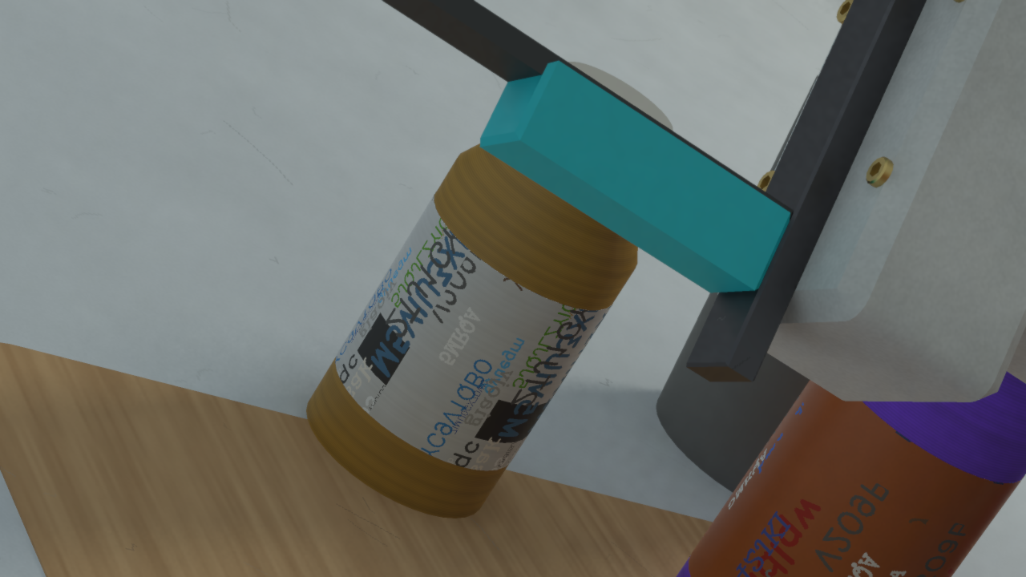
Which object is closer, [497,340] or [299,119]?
[497,340]

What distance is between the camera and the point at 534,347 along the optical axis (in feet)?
2.227

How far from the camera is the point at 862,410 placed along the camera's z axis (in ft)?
2.213

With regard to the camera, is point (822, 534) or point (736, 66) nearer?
point (822, 534)

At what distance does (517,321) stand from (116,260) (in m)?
0.113

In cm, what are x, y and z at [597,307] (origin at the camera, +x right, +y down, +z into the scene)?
(2.0, 0.4, 68.2)

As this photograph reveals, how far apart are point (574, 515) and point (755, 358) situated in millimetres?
290

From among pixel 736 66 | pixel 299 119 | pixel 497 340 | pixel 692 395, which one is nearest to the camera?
pixel 497 340

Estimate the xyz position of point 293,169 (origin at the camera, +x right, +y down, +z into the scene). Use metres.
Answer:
(-0.063, -0.034, 0.841)

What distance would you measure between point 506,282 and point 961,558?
0.423ft

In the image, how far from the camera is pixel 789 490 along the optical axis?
68.6cm

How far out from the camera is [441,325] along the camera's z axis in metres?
0.677

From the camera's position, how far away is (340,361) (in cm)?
70.0

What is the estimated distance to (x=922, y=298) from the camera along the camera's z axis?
0.451 m

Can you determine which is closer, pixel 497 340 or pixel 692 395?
pixel 497 340

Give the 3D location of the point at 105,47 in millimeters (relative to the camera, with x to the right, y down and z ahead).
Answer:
(-118, -70, 843)

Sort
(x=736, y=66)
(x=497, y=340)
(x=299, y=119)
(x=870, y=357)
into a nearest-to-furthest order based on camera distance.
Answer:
(x=870, y=357), (x=497, y=340), (x=299, y=119), (x=736, y=66)

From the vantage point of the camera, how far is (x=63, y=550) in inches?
23.36

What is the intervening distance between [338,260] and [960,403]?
0.676ft

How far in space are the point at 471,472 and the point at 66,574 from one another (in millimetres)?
135

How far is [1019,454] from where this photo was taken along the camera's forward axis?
0.675 m

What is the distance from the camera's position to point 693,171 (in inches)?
17.73

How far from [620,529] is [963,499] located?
0.107m
